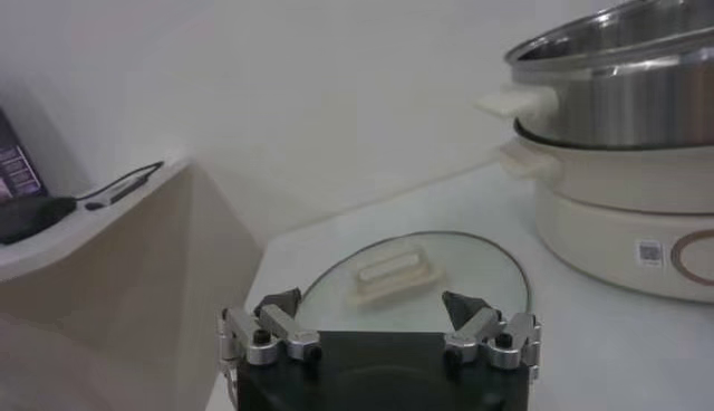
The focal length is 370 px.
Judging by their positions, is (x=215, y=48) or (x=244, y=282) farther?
(x=244, y=282)

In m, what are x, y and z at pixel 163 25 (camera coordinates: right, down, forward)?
(-0.309, -0.288, 0.576)

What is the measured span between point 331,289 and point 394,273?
0.378 feet

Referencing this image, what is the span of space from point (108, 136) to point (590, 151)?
0.727 meters

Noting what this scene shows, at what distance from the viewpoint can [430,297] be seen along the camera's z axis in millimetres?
421

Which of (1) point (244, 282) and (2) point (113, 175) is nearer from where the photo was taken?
(2) point (113, 175)

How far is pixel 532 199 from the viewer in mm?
528

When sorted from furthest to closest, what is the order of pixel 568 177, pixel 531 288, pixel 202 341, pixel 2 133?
pixel 202 341 → pixel 2 133 → pixel 531 288 → pixel 568 177

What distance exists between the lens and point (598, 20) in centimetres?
41.8

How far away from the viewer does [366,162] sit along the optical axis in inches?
26.66

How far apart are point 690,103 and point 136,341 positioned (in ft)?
3.286

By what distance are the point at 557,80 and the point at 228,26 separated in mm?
502

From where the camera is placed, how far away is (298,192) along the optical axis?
0.698m

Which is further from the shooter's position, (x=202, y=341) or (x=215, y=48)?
(x=202, y=341)

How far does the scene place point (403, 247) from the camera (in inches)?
16.57

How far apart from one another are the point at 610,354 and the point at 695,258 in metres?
0.098

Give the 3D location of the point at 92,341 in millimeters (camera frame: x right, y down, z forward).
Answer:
(-602, 301, 819)

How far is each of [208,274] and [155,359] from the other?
28.1 cm

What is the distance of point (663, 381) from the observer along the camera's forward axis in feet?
0.867

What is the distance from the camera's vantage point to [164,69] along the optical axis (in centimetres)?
60.4

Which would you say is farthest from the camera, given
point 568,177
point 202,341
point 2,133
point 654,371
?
point 202,341

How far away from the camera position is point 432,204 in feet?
2.020

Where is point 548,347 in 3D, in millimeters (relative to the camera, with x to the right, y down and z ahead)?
(165, 122, 317)
